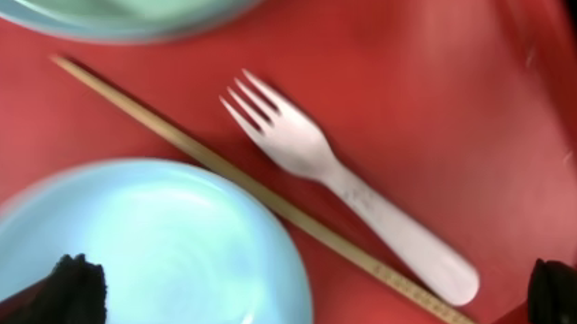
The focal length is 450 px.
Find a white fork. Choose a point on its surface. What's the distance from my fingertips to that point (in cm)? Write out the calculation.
Where the fingertips would meet: at (317, 287), depth: about 9.5 cm
White fork: at (347, 190), depth: about 20.8 cm
Forward = object depth - fingertip depth = 20.8 - 9.5 = 11.3 cm
Right of the fingertips: about 1.3 cm
Down from the fingertips: about -0.5 cm
Distance = sqrt(forward^2 + right^2 + down^2) = sqrt(11.3^2 + 1.3^2 + (-0.5)^2) = 11.4 cm
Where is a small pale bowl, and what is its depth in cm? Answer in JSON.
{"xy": [144, 272], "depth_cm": 19.1}
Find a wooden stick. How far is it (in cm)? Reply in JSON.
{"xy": [272, 208], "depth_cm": 20.3}
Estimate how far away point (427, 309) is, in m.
0.22
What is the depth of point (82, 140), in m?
0.19
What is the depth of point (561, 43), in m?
0.23
